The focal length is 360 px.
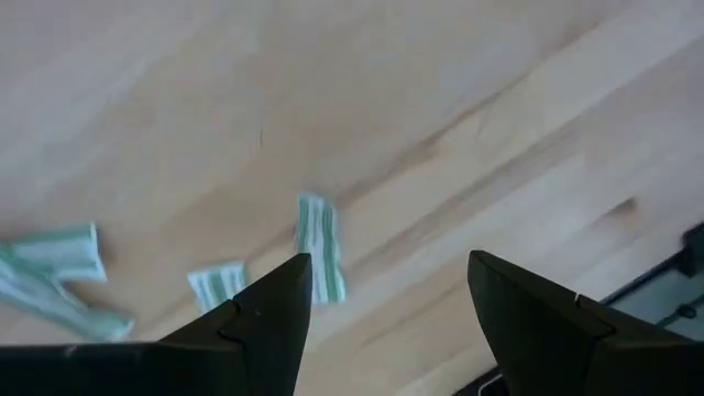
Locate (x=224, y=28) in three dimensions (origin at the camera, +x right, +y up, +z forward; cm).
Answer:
(-6.4, 8.6, 17.5)

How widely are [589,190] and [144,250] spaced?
308 millimetres

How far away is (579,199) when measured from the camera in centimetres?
26.7

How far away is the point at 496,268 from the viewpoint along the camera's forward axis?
89 mm

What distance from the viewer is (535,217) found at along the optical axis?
0.264m

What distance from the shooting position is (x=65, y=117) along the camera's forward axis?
0.175 meters

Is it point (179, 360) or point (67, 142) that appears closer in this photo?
point (179, 360)

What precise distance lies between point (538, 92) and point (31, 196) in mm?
297

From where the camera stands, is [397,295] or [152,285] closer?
[152,285]

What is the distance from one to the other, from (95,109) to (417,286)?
0.742 feet

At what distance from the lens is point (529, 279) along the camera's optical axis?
8.2cm

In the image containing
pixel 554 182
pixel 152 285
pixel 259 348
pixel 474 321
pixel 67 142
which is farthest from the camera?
pixel 474 321

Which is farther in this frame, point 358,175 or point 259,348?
point 358,175

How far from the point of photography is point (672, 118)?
0.839ft

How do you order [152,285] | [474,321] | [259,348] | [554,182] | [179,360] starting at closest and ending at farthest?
1. [179,360]
2. [259,348]
3. [152,285]
4. [554,182]
5. [474,321]

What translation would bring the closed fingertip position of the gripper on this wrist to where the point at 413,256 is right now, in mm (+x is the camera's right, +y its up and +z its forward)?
(31, -20, 145)

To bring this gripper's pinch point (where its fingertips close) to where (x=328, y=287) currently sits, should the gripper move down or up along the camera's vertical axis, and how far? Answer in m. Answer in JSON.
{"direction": "down", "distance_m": 0.040}

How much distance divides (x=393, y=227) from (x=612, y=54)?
17.9cm

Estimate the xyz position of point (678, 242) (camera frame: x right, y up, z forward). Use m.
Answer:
(0.284, -0.036, 0.310)

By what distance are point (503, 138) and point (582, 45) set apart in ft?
0.237

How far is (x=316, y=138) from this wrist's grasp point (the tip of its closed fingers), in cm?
11.6

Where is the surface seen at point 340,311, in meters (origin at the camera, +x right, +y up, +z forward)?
(-0.011, -0.080, 0.259)

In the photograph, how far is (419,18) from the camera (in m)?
0.193

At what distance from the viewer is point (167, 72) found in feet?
0.580

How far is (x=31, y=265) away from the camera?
191 mm

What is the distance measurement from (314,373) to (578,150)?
25.7cm

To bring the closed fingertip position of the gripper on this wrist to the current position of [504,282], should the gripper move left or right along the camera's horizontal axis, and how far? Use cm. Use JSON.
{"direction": "right", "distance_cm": 2.5}
